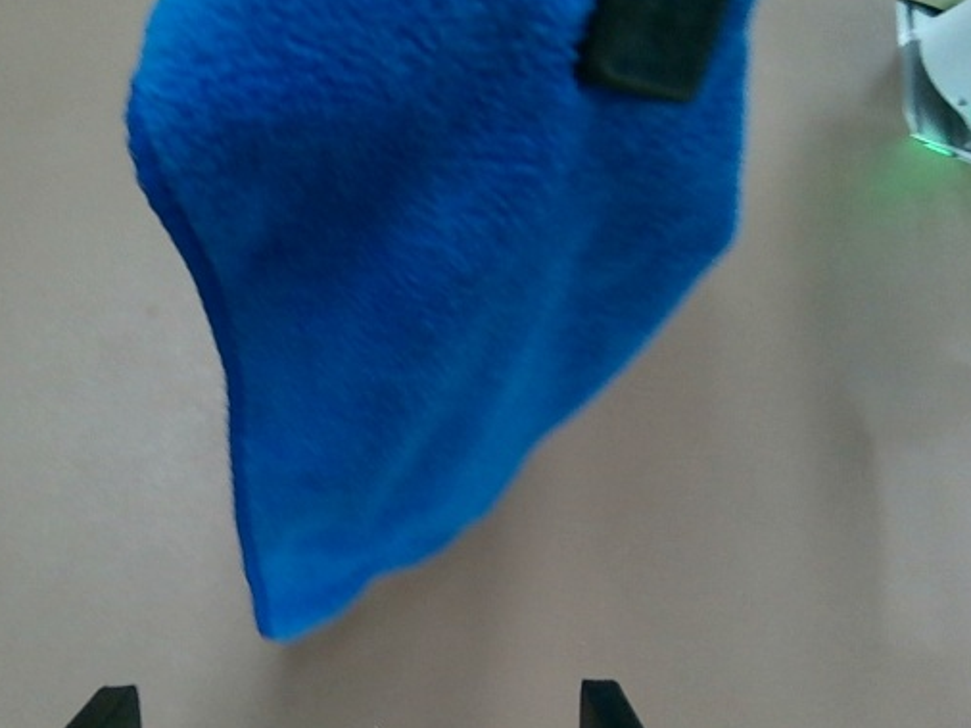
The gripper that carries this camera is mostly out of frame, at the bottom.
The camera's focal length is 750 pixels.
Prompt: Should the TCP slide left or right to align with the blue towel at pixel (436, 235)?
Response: Hmm, right.

